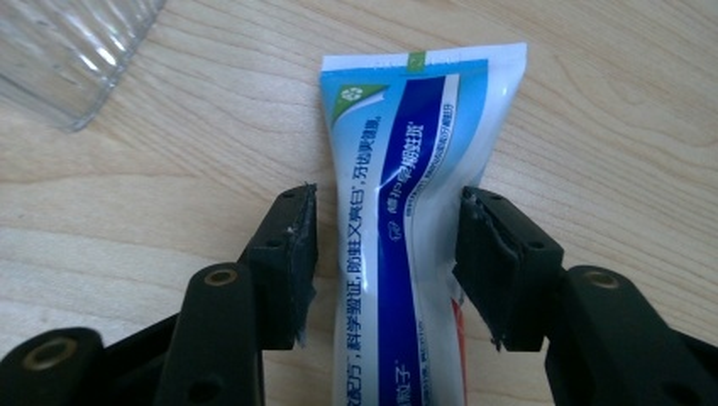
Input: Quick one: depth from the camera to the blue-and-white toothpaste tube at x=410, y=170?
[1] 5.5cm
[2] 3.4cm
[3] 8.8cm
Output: 3
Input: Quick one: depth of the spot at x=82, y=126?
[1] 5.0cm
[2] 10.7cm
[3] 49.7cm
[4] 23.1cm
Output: 2
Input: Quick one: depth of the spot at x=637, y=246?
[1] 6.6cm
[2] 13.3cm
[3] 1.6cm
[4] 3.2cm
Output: 2
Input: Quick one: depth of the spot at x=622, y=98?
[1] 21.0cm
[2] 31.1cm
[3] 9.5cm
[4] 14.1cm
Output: 4
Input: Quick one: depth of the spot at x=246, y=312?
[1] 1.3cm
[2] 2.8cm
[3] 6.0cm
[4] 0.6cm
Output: 3
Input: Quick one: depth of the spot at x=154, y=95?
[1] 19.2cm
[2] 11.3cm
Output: 2
